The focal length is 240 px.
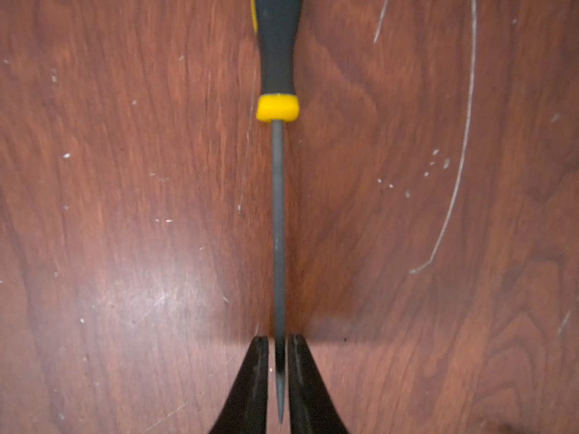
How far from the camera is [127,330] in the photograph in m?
0.10

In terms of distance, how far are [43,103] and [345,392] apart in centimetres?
15.9

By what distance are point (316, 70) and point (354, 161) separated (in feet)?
0.10

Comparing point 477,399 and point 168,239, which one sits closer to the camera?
point 168,239

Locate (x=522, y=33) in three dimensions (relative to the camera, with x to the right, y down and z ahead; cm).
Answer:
(7.7, -5.6, 8.2)

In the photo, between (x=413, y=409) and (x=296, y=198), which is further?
(x=413, y=409)

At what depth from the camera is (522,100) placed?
3.44 inches

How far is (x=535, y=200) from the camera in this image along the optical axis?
0.317 feet

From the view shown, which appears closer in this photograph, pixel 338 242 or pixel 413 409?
pixel 338 242

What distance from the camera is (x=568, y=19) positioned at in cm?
8.2

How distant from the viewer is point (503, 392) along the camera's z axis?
4.69 inches

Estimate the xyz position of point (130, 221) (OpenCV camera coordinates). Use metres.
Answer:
(-0.060, 0.002, 0.089)

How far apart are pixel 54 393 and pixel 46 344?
2.5 cm

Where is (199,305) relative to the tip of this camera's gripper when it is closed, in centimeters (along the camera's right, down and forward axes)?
(-3.4, -1.6, 0.3)

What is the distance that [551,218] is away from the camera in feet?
0.33

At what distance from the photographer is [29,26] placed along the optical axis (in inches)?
2.86

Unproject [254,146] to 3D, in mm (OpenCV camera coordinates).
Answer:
(-12, -23, 85)

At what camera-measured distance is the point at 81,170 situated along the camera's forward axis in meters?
0.08

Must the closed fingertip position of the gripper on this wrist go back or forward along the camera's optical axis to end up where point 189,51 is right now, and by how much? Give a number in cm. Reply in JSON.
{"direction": "back", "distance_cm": 1.9}

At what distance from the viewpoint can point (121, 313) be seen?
0.10 metres

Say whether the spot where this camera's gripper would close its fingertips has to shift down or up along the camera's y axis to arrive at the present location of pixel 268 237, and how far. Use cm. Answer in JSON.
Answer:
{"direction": "up", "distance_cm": 4.2}

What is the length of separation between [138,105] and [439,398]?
0.17 metres

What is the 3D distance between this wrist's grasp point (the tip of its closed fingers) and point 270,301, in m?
0.02

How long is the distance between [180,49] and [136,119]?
0.086ft

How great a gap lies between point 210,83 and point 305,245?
63mm
